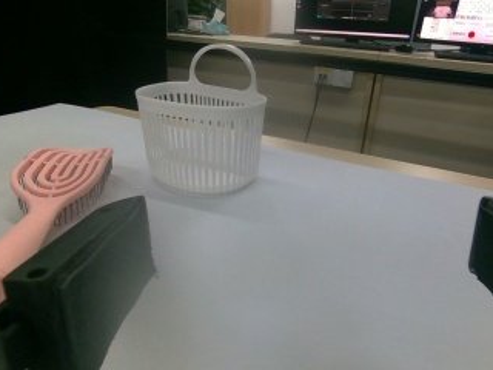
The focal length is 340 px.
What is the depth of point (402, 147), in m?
1.503
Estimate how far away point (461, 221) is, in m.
0.333
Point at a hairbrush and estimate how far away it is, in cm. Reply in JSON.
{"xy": [46, 191], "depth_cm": 27.9}
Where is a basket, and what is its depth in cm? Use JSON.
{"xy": [202, 134], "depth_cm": 31.6}
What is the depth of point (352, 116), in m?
1.510
